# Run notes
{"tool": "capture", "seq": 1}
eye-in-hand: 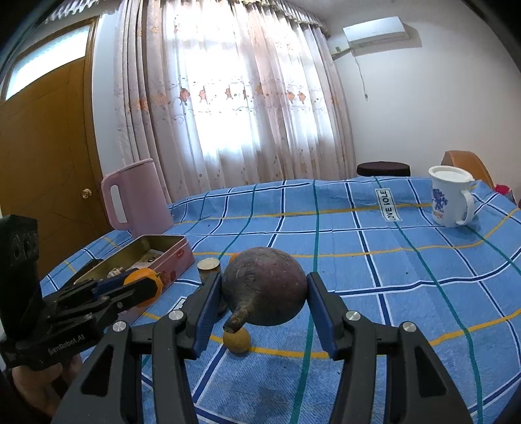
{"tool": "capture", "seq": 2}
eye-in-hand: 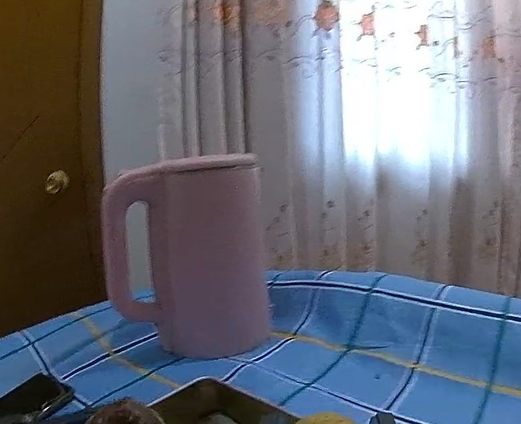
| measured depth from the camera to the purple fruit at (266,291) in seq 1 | 9.4 cm |
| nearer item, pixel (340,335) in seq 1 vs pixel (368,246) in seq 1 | Pixel (340,335) in seq 1 |
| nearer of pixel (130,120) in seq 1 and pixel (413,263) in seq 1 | Pixel (413,263) in seq 1 |
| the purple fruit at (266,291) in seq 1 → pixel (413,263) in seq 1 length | 22.0 cm |
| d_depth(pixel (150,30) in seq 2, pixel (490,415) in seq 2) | 69.2 cm |
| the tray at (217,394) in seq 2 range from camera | 30.0 cm |
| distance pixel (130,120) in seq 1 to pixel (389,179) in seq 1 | 120.4 cm |
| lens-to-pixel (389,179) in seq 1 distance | 37.9 cm |
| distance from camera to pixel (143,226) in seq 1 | 48.3 cm |
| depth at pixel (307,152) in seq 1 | 174.4 cm |
